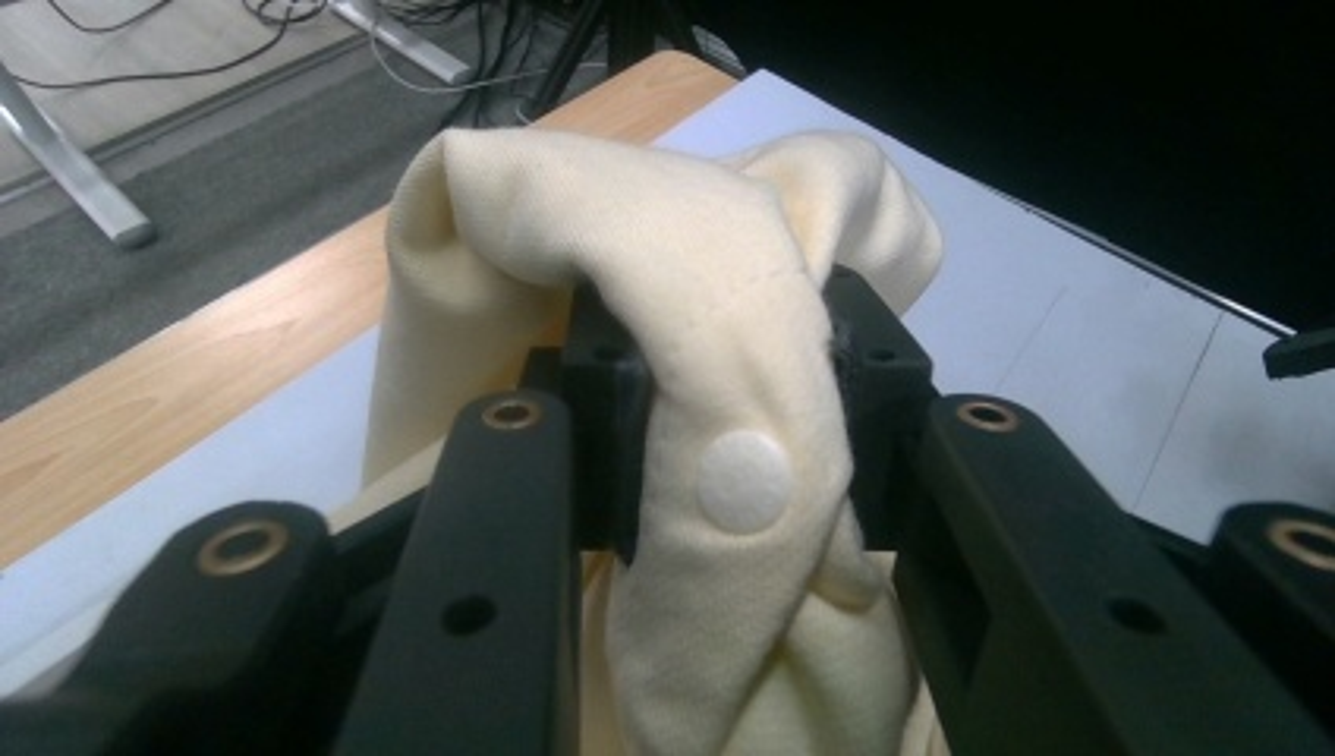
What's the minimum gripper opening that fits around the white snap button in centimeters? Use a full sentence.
The estimated width of the white snap button is 1.1 cm.
